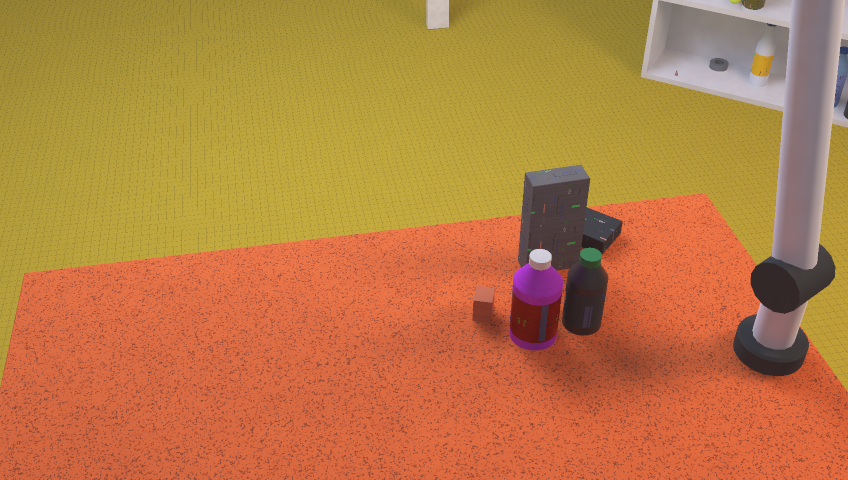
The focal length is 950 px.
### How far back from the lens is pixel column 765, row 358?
1.30 m

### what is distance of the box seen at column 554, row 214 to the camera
1.42 m

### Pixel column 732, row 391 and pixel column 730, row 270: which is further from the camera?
pixel column 730, row 270

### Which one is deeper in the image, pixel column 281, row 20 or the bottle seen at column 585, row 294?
pixel column 281, row 20

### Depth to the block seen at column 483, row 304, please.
1.38 m

